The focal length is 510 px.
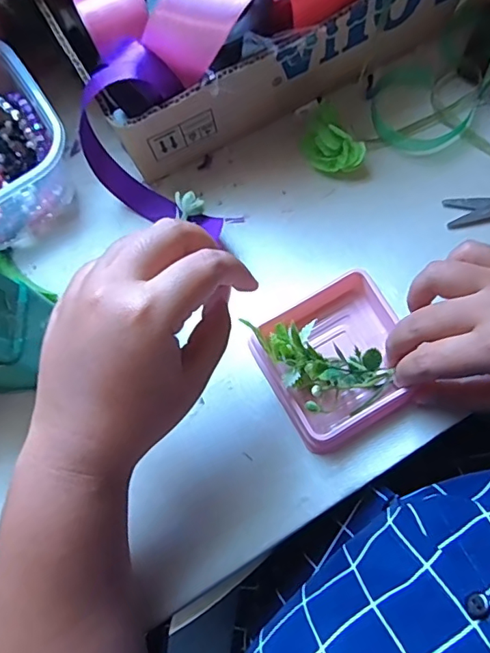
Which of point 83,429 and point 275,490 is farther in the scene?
point 275,490

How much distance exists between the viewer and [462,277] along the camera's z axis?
0.27 meters

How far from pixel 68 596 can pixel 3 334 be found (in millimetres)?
145

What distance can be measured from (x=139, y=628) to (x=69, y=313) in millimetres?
176

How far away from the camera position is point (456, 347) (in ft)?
0.84

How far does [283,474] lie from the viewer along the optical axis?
0.31 meters

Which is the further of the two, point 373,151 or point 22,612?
point 373,151

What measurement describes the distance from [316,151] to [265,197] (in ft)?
0.15

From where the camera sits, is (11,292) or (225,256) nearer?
(225,256)

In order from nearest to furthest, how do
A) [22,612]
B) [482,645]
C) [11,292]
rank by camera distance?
[482,645], [22,612], [11,292]

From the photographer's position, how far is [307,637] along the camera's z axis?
9.24 inches

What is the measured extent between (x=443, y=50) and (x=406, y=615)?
0.38 meters

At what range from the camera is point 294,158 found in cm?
37.3

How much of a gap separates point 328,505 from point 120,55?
1.001 feet

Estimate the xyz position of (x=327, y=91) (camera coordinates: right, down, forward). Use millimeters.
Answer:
(62, -170, 378)

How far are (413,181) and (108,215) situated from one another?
0.22 meters

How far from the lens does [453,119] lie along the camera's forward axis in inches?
14.25

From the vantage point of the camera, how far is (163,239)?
24.4 cm

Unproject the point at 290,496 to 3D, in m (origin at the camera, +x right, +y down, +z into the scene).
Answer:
(0.029, 0.106, 0.306)

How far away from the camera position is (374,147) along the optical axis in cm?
36.8

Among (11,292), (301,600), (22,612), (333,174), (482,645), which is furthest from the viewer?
(333,174)

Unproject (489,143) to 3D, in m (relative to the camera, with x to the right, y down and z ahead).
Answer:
(0.177, -0.131, 0.359)

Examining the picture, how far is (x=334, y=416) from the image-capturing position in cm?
31.4
